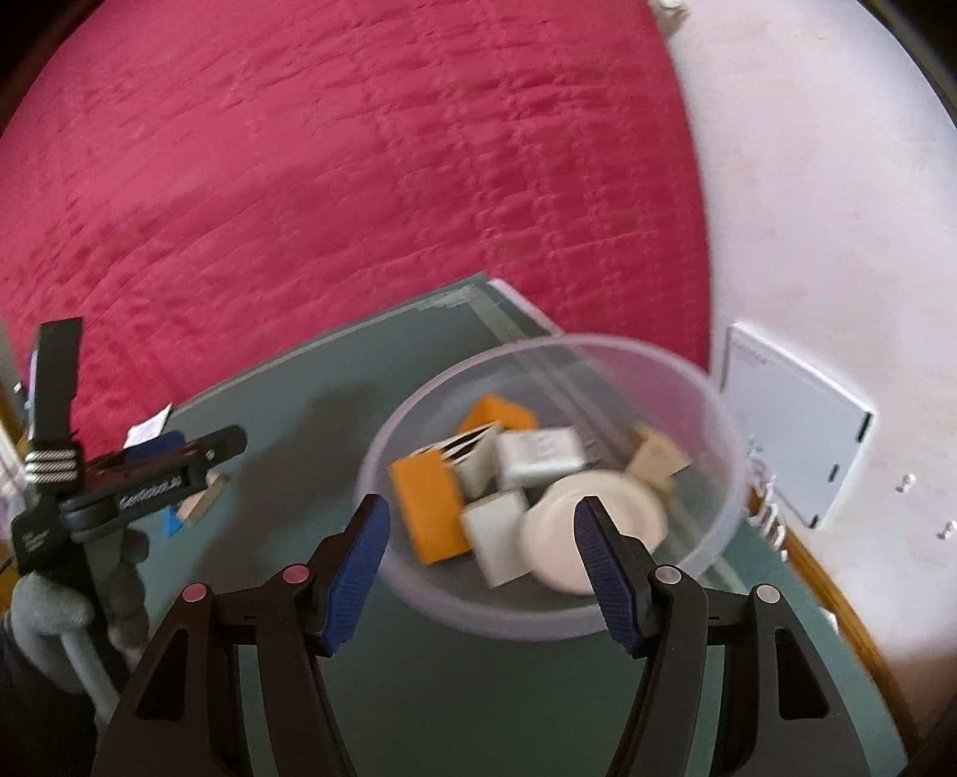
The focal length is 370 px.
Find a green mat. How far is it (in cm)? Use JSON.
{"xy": [455, 694], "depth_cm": 12.8}
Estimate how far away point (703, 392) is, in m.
0.198
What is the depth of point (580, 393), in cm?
27.7
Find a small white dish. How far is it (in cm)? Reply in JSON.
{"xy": [558, 533], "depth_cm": 16.3}
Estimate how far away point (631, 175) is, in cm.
53.0
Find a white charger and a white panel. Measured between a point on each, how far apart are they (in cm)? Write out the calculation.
White charger: pixel (539, 458), depth: about 19.1 cm
White panel: pixel (790, 419), depth: about 56.7 cm
Offset across the image: about 61.4 cm
Depth offset = 56.7 - 19.1 = 37.6 cm
Total distance = sqrt(offset across the image^2 + depth offset^2) = sqrt(61.4^2 + 37.6^2) = 72.0 cm
